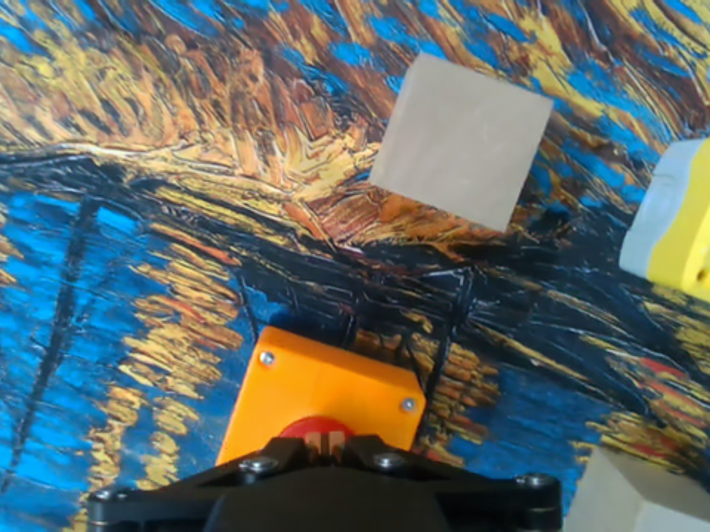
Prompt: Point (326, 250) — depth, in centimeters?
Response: It's about 34.0 cm away.

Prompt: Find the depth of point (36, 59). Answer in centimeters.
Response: It's about 32.3 cm away.

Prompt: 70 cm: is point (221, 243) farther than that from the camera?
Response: No.

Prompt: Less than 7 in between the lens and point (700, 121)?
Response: No.

